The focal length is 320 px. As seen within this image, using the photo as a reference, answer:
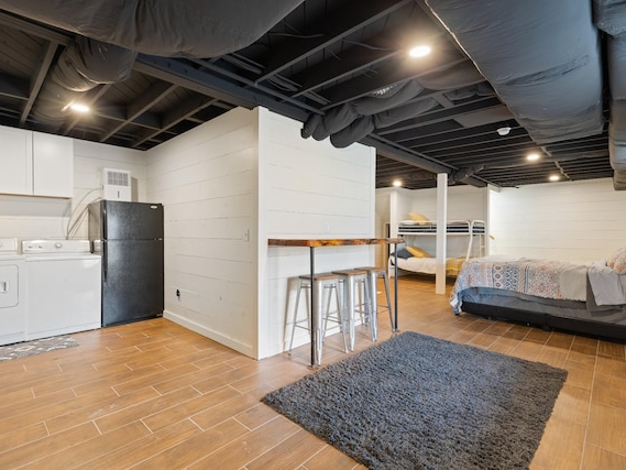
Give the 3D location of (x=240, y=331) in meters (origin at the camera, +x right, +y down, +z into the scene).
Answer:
(-0.72, 0.96, 3.23)

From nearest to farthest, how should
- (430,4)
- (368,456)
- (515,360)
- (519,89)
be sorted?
(430,4), (368,456), (519,89), (515,360)

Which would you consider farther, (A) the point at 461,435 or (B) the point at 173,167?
(B) the point at 173,167

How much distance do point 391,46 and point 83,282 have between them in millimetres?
4132

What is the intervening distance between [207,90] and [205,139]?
1153 mm

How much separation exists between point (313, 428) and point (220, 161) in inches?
105

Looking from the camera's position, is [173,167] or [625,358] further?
[173,167]

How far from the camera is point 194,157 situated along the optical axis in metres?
3.87

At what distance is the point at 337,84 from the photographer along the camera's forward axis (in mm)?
2964

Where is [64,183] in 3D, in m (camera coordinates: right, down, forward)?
(-3.11, -0.65, 4.11)

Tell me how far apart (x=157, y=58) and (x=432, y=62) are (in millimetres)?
1919

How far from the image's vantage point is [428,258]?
7.85 m

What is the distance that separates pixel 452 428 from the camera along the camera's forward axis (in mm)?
1906

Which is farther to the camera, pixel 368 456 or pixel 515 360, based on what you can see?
pixel 515 360

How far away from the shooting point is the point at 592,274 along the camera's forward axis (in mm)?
3464

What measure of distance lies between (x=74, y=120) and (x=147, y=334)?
2.58 metres

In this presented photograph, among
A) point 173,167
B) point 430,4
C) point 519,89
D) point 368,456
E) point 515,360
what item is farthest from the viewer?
point 173,167

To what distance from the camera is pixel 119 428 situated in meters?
1.98

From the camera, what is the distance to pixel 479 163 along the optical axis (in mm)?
5867

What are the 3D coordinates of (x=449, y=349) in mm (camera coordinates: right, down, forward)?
(1377, 1151, 3209)

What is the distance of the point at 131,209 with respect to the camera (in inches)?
167

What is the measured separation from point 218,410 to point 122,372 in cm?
113

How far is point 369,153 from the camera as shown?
14.1 feet
